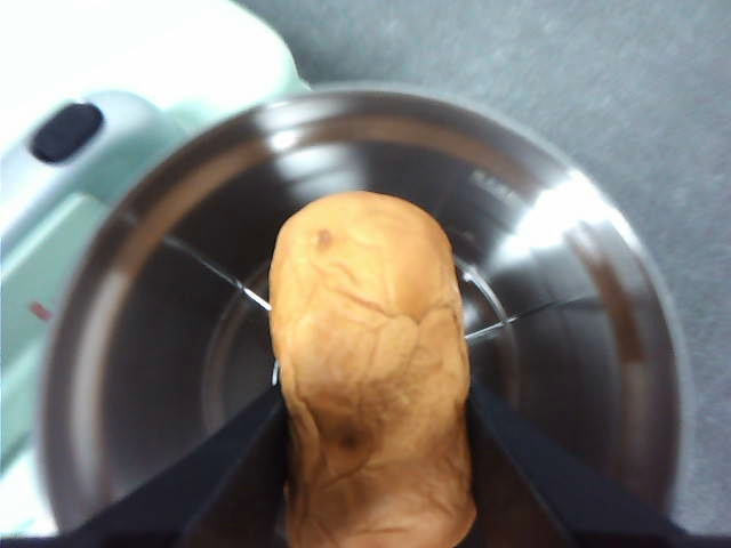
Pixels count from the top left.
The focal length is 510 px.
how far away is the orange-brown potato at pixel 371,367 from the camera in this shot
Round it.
About 10 centimetres from the camera.

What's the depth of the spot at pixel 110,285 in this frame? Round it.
Looks like 13 centimetres.

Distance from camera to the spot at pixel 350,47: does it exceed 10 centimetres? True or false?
True

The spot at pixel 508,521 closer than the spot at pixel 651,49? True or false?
True

